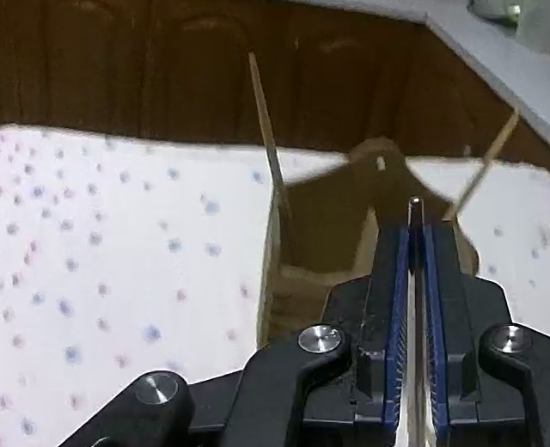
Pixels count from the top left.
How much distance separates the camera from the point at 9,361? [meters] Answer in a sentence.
The point at 9,361 is at a depth of 0.378 m.
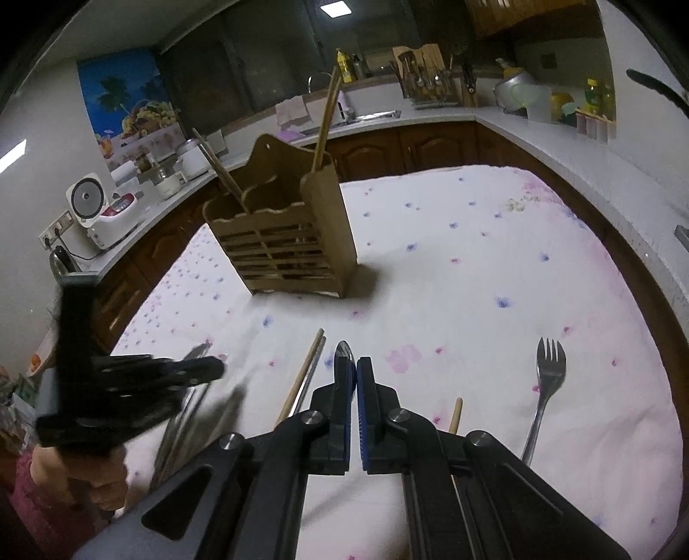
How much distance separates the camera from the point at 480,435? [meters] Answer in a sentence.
The point at 480,435 is at a depth of 0.066 m.
